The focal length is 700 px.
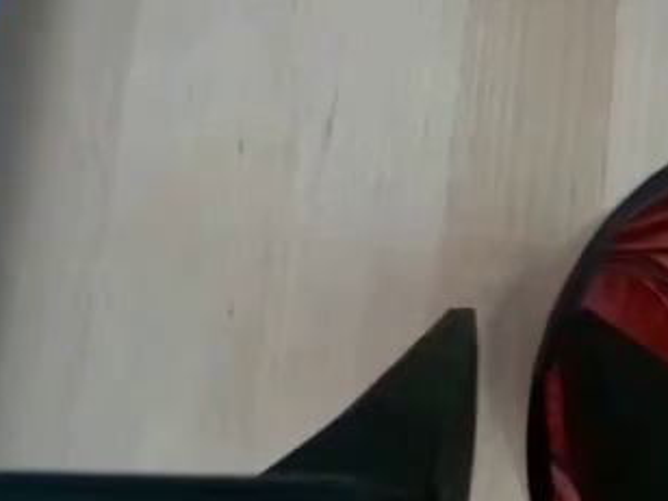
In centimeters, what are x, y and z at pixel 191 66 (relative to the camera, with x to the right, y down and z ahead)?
(-3.9, -5.3, 20.7)

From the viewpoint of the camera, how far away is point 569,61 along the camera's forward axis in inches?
7.90

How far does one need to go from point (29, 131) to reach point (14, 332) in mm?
55

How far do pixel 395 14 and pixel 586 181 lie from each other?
0.075m

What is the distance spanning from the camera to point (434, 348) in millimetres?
89

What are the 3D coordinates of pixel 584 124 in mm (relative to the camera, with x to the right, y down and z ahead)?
(75, -38, 200)

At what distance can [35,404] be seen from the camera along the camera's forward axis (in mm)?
204

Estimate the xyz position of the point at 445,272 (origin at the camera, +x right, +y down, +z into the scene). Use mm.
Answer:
(32, 6, 200)

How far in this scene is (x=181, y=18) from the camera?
0.682 ft

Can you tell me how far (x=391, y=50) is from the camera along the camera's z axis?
20.4cm

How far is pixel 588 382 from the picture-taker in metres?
0.082

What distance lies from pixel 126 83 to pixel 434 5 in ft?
0.298

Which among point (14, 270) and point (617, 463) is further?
point (14, 270)

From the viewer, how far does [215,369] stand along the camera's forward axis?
20.2 cm

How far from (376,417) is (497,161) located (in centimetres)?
14.4

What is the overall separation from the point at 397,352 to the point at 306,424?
0.032 m

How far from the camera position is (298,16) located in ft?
0.675

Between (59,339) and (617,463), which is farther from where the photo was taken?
(59,339)

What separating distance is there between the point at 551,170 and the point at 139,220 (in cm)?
11.8

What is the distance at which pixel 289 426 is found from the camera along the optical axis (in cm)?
20.0
